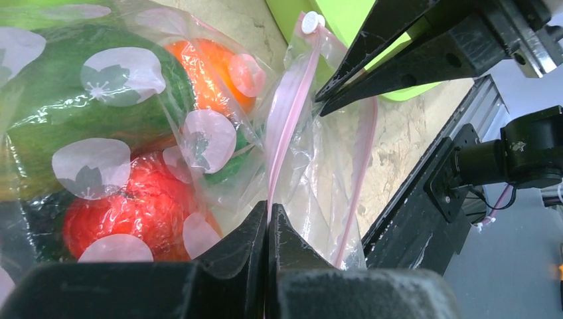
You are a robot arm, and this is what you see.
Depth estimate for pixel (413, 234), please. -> around 36.5 centimeters
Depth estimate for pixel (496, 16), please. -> around 10.5 centimeters
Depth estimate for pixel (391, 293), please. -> around 3.1 centimeters
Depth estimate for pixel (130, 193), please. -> around 11.8 centimeters
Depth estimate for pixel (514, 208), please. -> around 54.0 centimeters
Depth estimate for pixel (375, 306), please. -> around 3.0 centimeters
